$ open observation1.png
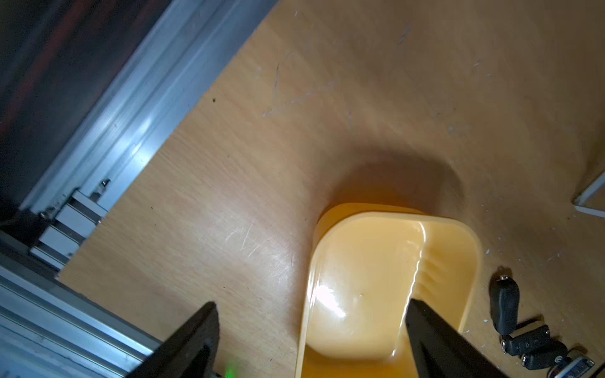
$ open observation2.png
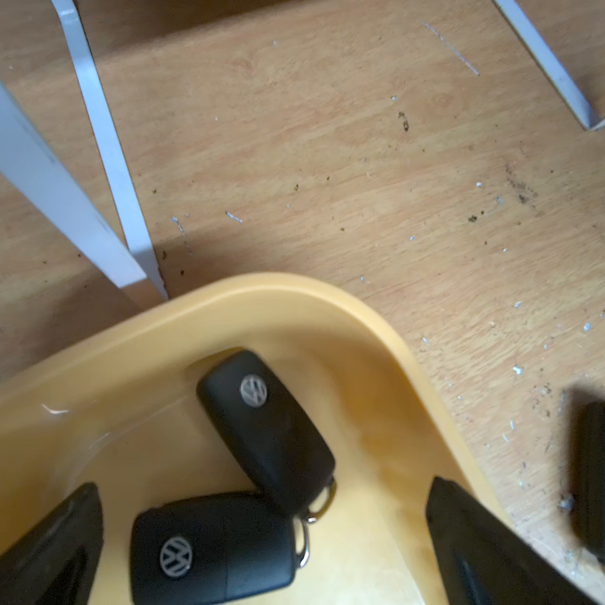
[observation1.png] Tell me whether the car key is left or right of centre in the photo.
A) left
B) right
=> B
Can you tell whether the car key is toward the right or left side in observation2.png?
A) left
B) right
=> A
